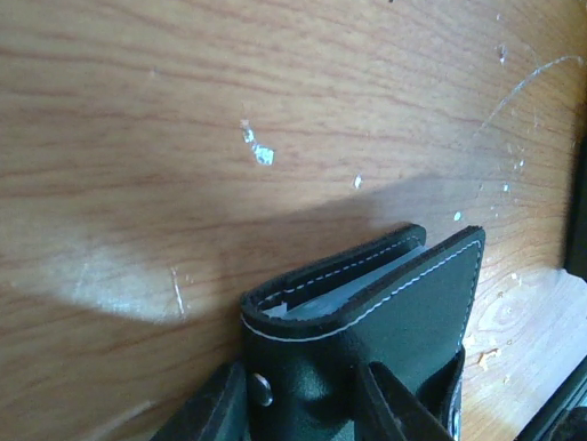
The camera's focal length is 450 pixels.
Is the point at [527, 216] nearer the camera than the point at [491, 163], or is it the reverse? Answer: the point at [491, 163]
how far away is the point at [162, 399] from the camera in this shot Answer: approximately 3.3 inches
distance the point at [491, 163] and the point at [162, 399] Answer: approximately 5.5 inches
